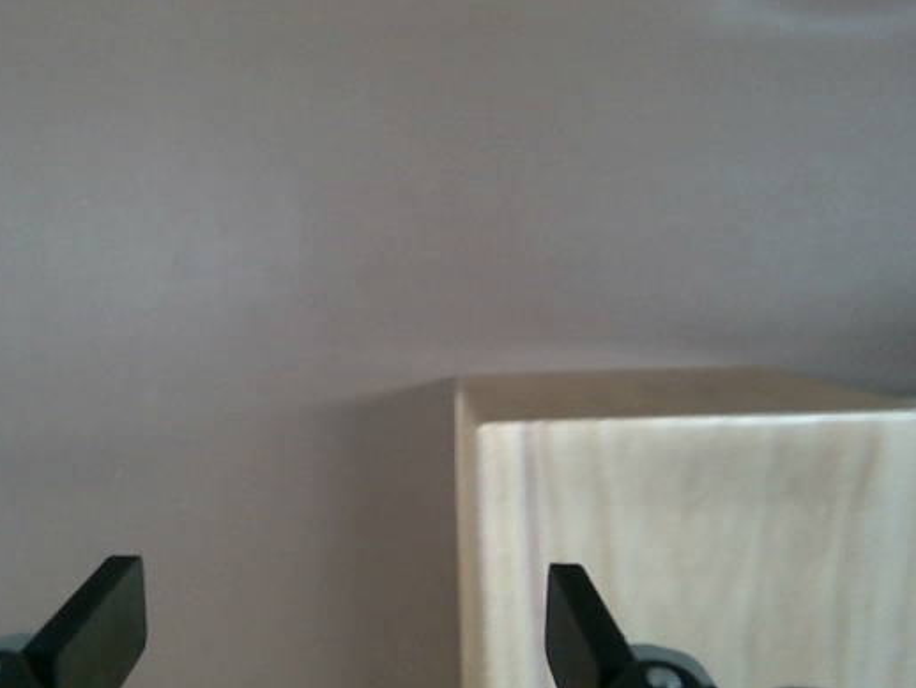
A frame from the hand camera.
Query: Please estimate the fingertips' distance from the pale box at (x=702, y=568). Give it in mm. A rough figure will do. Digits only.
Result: 310
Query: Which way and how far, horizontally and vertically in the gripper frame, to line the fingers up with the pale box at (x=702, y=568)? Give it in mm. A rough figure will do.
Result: 193 to the right; 89 down
